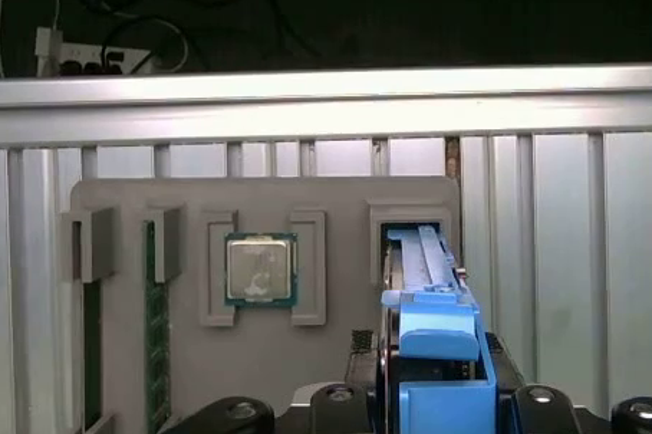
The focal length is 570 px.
In this picture, how far from the camera is the square chip? No need to be exact. Write numbers in words.
twenty-nine centimetres
Would a ruler show the square chip as wider than 2 centimetres? True or false?
true
